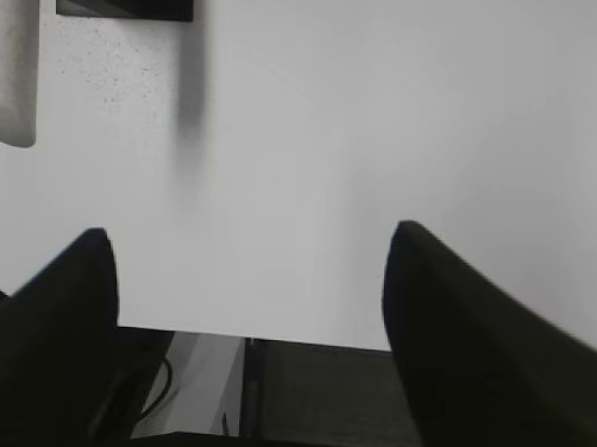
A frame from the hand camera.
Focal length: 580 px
Cam view up-or-down from the tool axis for the handle seen at [2, 41]	Up
fingers to the handle seen at [2, 41] forward along the tool axis	91 millimeters
gripper lateral delta to the handle seen at [2, 41]	79 millimeters left
